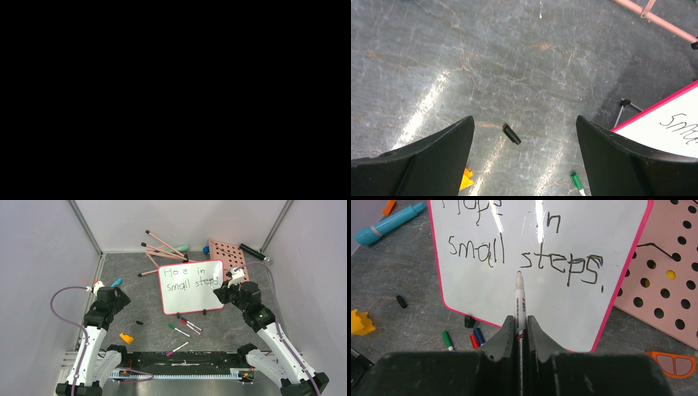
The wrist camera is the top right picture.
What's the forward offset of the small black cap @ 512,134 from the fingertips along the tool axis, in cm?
7.4cm
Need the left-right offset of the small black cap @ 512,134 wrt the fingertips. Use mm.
left: 25mm
